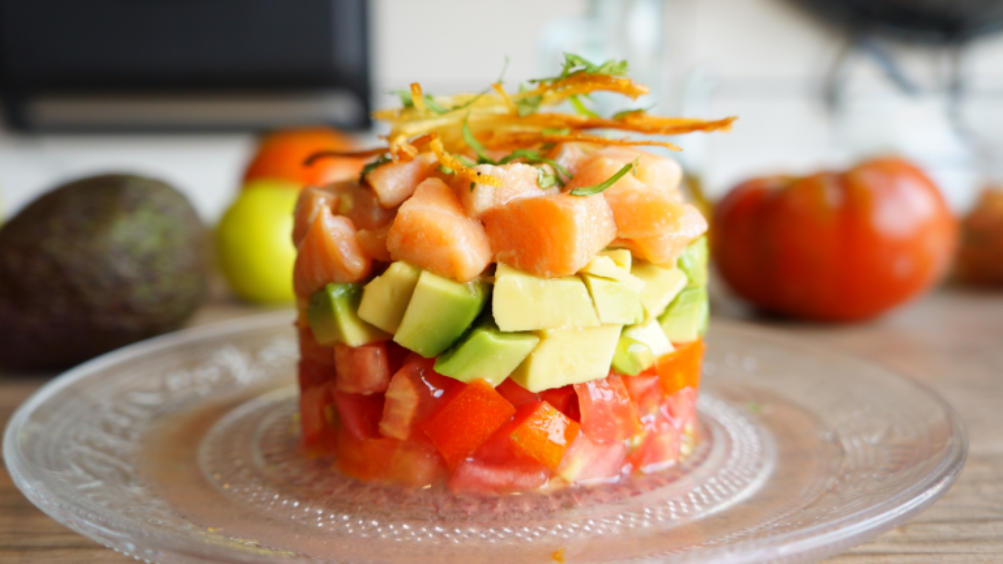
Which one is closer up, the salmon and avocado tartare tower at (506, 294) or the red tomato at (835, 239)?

The salmon and avocado tartare tower.

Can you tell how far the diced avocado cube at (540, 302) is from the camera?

Approximately 215 millimetres.

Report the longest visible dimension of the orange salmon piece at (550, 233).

Approximately 24 millimetres.

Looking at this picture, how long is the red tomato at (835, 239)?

Approximately 81 millimetres.

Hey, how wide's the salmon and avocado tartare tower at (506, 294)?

Approximately 86 millimetres.

